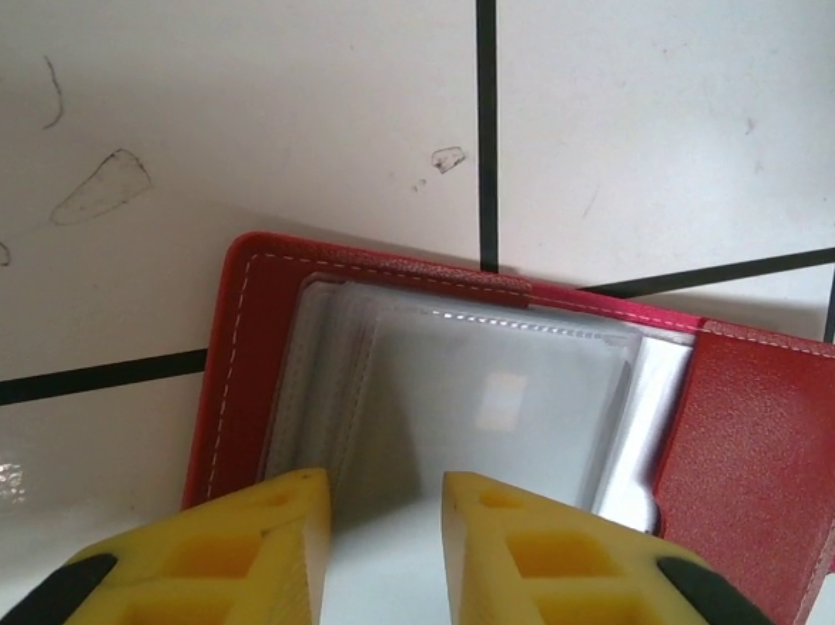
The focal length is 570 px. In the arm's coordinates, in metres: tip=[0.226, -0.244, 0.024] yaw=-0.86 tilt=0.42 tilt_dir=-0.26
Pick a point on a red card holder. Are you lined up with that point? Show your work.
Red card holder: at (744, 484)
Going straight down, the gripper lands at: (368, 472)
Offset right in the picture ≈ 0.092 m
Offset up in the picture ≈ -0.020 m
Picture right, in the arm's axes = (cos(yaw), sin(yaw)) = (cos(-0.86), sin(-0.86)) = (0.652, -0.758)
Picture up, in the arm's axes = (-sin(yaw), cos(yaw)) = (0.758, 0.652)
Move = offset right · picture right + offset up · picture up = 0.092 · (0.652, -0.758) + (-0.020) · (0.758, 0.652) = (0.045, -0.083) m
Target = tip + move = (0.226, -0.244) + (0.045, -0.083) = (0.271, -0.327) m
Distance to move = √(0.045² + (-0.083)²) = 0.094 m
Lined up (within 0.02 m)? 0.094 ≥ 0.02, so no
